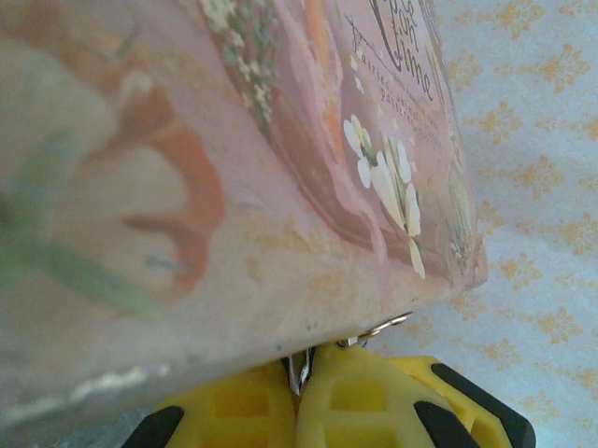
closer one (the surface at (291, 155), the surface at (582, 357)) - The surface at (291, 155)
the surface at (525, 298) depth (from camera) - 55 cm
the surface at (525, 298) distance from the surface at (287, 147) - 61 cm
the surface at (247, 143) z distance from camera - 6 cm
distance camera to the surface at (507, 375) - 59 cm
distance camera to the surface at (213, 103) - 6 cm
